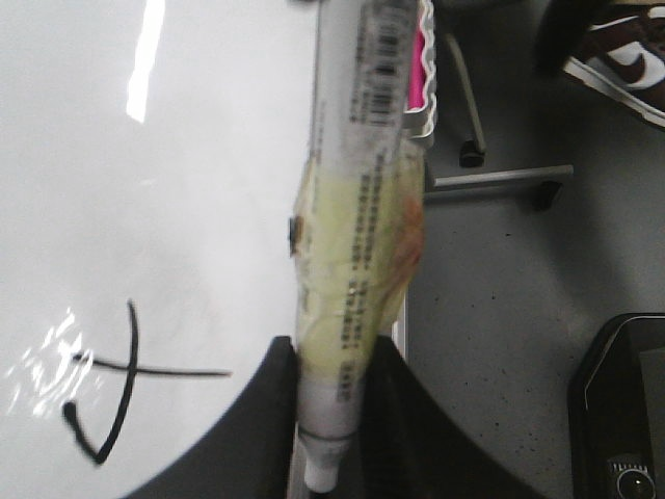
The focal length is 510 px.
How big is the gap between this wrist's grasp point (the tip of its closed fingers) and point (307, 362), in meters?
0.020

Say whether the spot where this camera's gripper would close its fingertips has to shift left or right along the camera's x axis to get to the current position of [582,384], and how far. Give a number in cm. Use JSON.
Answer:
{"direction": "right", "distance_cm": 43.6}

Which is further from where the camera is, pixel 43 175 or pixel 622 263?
pixel 622 263

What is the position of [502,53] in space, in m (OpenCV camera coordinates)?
(0.421, -0.436, 1.285)

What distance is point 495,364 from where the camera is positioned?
40.36 inches

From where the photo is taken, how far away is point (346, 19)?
2.98 inches

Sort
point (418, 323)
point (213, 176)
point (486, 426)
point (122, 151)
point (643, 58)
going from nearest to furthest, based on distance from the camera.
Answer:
point (122, 151)
point (213, 176)
point (643, 58)
point (486, 426)
point (418, 323)

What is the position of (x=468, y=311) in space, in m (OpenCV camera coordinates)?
(0.284, 0.174, 1.082)

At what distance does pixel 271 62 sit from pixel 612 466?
77.2 centimetres

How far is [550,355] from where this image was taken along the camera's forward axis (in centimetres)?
100.1

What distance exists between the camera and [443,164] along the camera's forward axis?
47.85 inches

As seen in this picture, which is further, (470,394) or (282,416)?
(470,394)

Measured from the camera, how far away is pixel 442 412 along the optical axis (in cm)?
8.3

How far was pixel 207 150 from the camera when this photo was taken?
258 millimetres

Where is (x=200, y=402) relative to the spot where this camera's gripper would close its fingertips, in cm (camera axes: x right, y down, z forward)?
(-5.7, 4.2, 10.6)

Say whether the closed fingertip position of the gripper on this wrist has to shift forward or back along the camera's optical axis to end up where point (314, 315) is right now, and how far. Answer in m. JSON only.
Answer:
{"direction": "back", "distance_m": 0.023}

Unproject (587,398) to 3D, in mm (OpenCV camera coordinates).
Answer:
(430, 287, 875)

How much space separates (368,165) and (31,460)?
0.586ft

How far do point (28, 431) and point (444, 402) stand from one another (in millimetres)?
941

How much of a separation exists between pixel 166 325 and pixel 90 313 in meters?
0.031

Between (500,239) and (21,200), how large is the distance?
40.81 inches

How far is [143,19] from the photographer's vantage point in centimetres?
25.9

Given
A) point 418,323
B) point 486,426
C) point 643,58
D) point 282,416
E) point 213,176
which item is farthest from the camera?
point 418,323

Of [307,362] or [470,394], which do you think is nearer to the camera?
[307,362]

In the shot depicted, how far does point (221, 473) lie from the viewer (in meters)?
0.065

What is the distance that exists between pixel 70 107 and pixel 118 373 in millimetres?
116

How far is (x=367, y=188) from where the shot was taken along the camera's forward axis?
8.4cm
